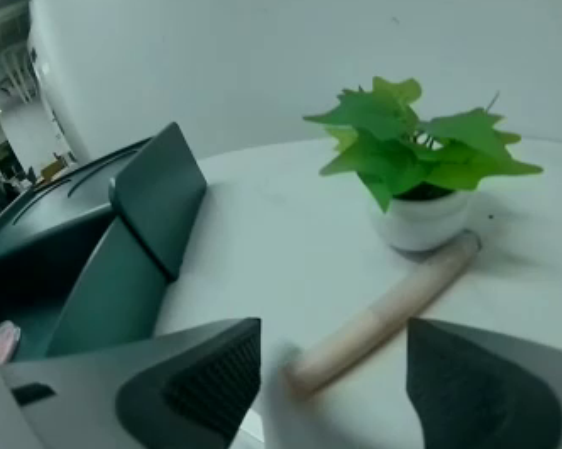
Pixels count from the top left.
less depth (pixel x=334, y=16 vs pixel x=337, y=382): pixel x=337, y=382
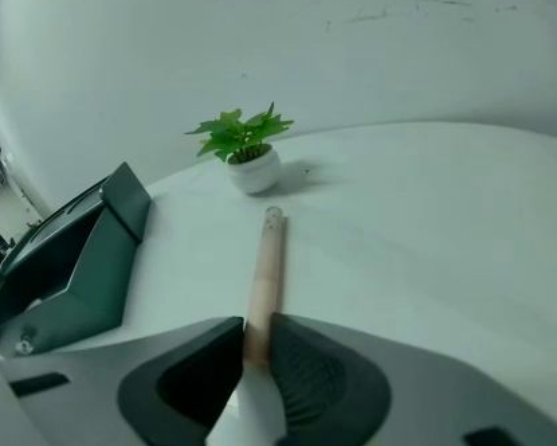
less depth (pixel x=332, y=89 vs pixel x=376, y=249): pixel x=376, y=249
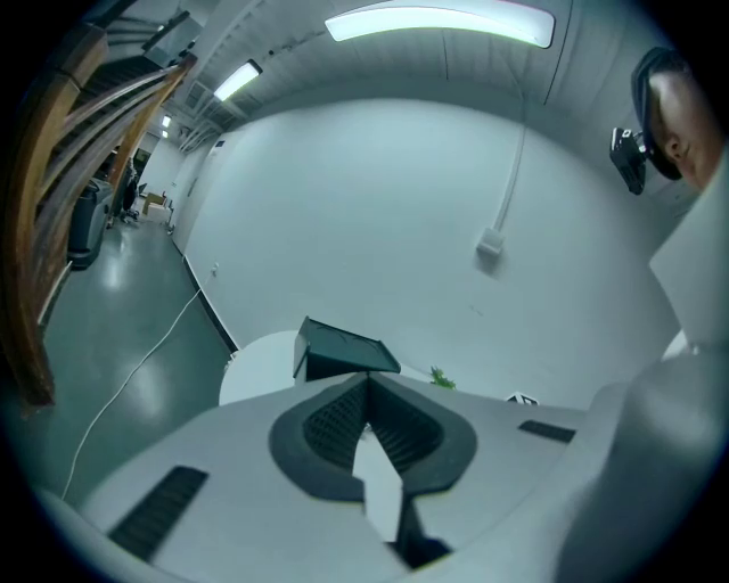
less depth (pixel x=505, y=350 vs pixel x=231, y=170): pixel x=505, y=350
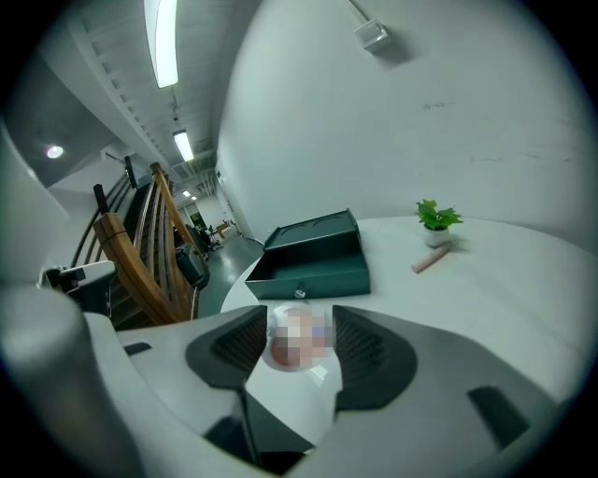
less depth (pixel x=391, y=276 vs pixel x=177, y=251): pixel x=391, y=276
